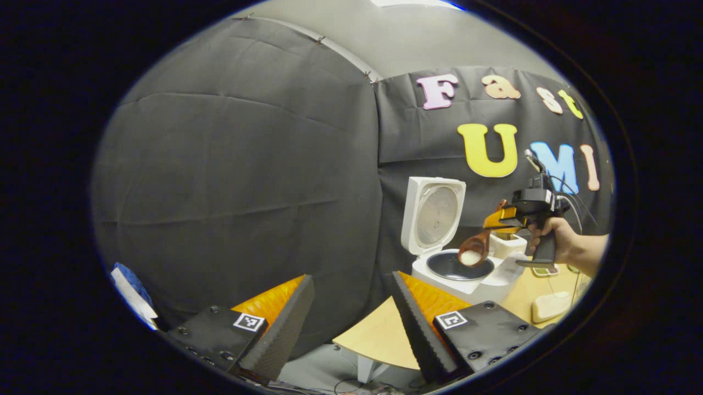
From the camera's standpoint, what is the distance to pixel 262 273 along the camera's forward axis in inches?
20.36

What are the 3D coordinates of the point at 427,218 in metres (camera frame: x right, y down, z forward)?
(0.224, 0.059, 0.496)

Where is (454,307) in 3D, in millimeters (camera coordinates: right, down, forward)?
(62, 74, 75)

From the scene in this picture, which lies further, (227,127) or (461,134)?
(461,134)

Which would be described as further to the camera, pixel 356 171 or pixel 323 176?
pixel 356 171

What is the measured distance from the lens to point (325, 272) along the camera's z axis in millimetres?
766

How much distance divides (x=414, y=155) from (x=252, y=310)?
1.082 meters

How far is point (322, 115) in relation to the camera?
73.3 cm

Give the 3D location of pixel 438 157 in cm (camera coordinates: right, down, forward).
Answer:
(49.1, -28.2, 89.4)

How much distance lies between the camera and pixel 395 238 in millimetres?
1067

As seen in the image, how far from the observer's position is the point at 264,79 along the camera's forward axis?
0.453 m

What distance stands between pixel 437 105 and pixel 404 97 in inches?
10.44

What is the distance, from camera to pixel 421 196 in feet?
1.486

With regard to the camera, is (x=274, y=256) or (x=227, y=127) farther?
(x=274, y=256)

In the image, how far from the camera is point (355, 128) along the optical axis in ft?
3.104

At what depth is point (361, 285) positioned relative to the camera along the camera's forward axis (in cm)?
97.9

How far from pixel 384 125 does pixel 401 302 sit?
1.232m

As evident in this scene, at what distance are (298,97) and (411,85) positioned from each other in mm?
882

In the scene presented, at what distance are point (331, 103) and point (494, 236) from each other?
1.075 m

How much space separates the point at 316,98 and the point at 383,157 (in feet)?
2.006

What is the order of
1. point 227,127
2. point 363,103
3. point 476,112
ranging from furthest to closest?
point 363,103, point 476,112, point 227,127

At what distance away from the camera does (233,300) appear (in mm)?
410

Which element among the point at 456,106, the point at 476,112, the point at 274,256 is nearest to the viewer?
the point at 274,256
